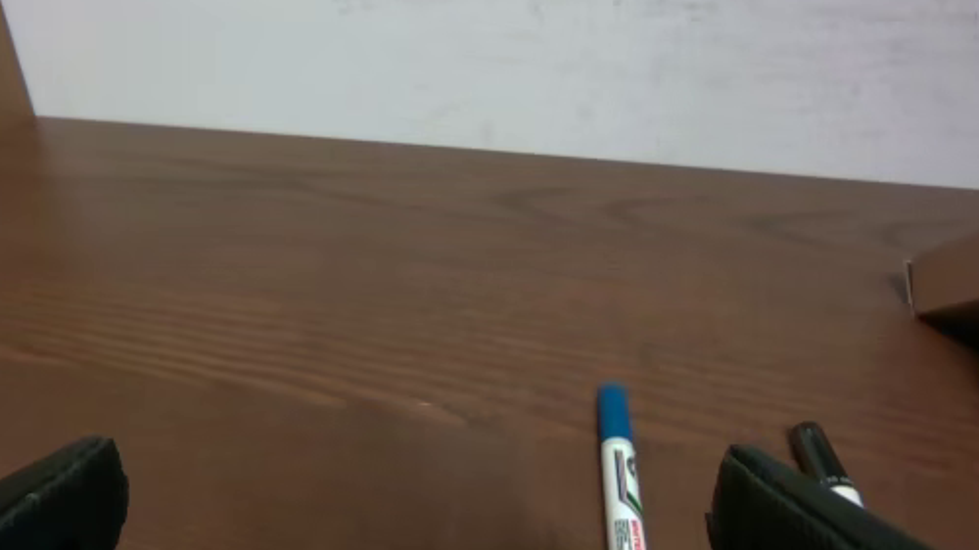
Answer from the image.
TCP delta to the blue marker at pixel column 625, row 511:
Right 8.8 centimeters, then down 14.1 centimeters, then forward 11.7 centimeters.
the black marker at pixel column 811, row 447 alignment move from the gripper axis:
Right 18.9 centimeters, then down 14.3 centimeters.
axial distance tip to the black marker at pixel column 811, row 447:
15.7 centimeters.
